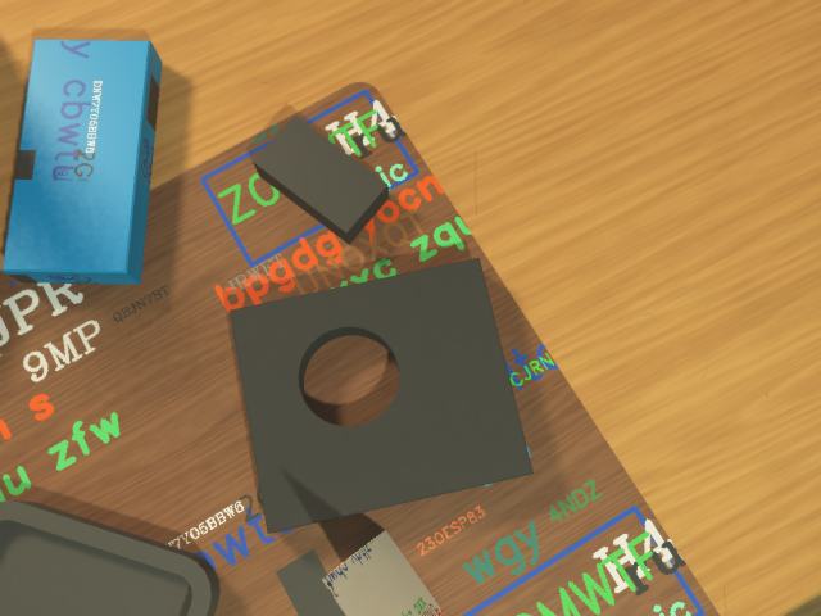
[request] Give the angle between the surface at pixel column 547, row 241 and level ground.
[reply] about 0 deg
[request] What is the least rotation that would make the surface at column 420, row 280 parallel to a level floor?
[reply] about 0 deg
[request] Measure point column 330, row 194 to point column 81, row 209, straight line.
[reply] about 0.119 m
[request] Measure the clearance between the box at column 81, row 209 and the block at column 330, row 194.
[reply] about 0.055 m
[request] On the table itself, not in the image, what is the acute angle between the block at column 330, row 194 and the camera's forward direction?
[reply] about 52 deg
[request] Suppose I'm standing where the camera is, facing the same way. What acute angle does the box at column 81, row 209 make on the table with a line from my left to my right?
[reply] about 89 deg
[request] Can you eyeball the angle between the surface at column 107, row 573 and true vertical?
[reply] about 90 deg
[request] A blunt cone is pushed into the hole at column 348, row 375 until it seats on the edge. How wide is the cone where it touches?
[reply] about 0.046 m
